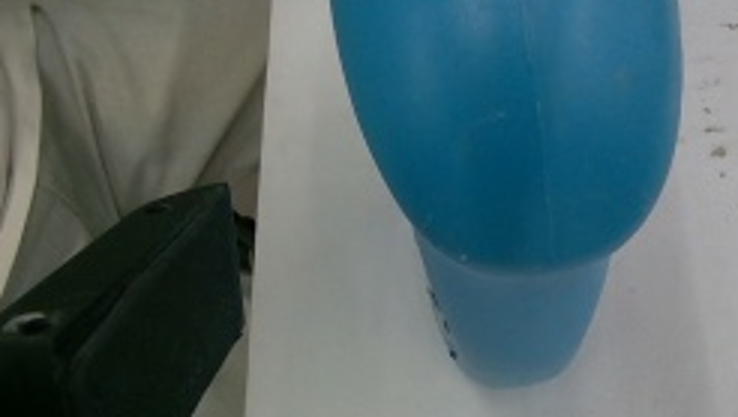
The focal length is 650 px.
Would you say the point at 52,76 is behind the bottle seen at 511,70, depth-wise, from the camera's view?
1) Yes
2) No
1
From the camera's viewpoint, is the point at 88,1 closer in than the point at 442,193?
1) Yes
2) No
2
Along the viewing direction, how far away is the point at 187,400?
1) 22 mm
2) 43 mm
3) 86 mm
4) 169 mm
3
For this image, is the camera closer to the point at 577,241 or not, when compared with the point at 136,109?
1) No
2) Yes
2
